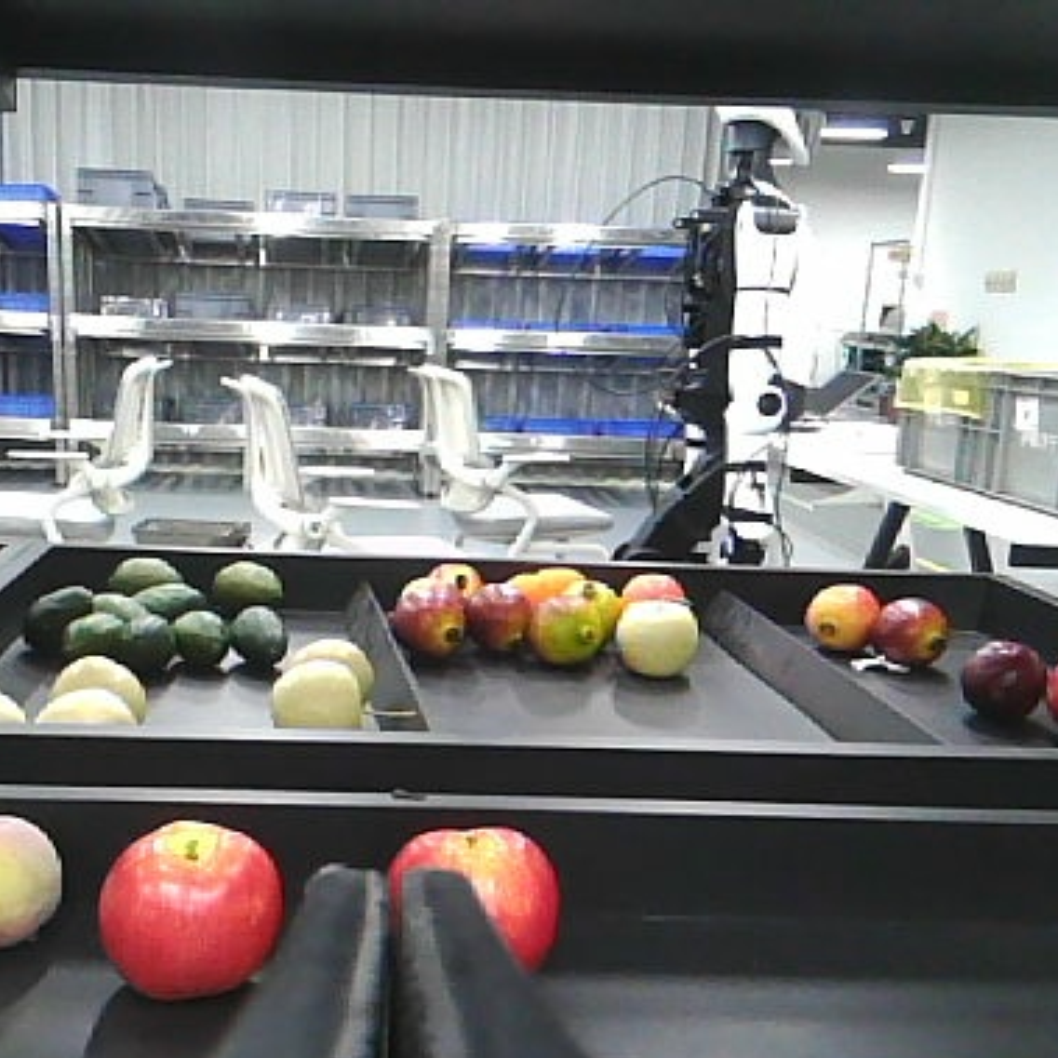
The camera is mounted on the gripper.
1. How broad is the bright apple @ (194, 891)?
The bright apple @ (194, 891): about 9.7cm.
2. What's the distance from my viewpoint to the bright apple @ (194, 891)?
Around 71.5cm.
